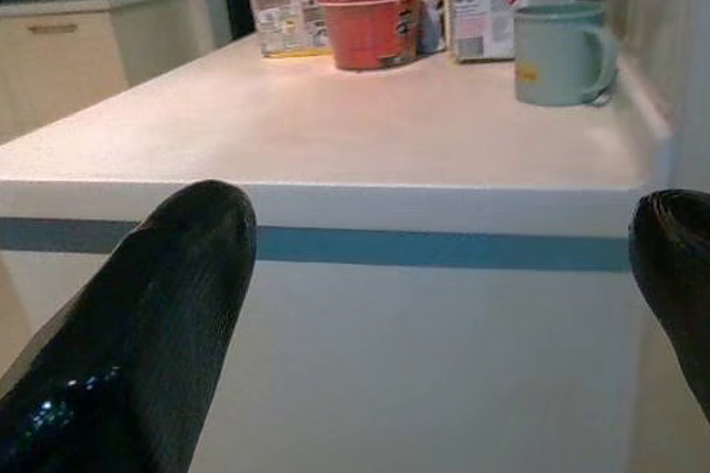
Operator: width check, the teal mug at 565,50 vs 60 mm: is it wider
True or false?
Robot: true
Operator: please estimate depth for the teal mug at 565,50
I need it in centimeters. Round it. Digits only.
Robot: 50
